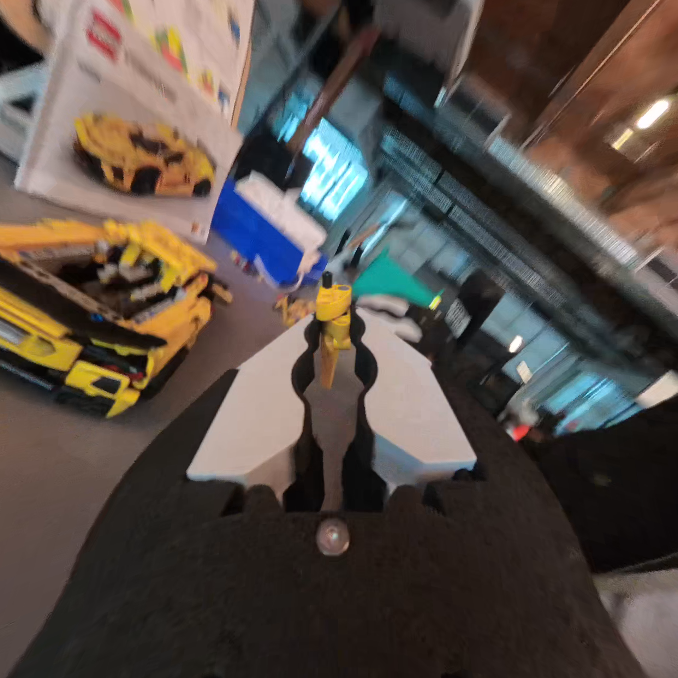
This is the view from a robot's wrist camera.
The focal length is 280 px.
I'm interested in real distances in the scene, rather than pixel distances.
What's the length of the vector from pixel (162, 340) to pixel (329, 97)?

5.11 m

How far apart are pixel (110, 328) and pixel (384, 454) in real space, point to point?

0.15 m

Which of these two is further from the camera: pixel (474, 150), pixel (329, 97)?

Pixel (329, 97)

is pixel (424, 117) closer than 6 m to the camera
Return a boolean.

True

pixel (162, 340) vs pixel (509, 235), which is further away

Pixel (509, 235)

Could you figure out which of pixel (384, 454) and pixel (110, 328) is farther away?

Pixel (110, 328)

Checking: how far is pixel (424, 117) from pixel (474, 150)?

0.76 m

